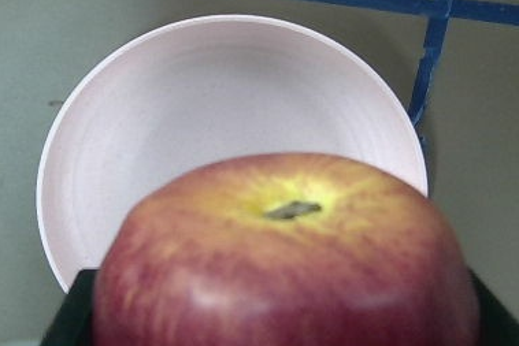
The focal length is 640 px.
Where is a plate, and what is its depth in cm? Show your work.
Pixel: (207, 89)
Endpoints: (38, 178), (387, 84)
Apparent size = √((387 - 38)² + (178 - 84)²) = 361 px
Physical size ≈ 17.4 cm
Distance from the camera = focal length · physical size / apparent size = 640 · 17.4 / 361 = 30.8 cm
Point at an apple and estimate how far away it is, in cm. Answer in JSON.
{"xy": [286, 315], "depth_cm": 10.7}
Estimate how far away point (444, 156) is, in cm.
34.0
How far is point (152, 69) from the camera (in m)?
0.312
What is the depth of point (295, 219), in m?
0.125
